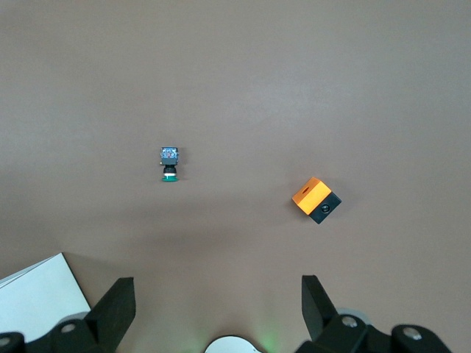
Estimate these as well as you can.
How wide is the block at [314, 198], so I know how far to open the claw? My estimate is 0.085m.
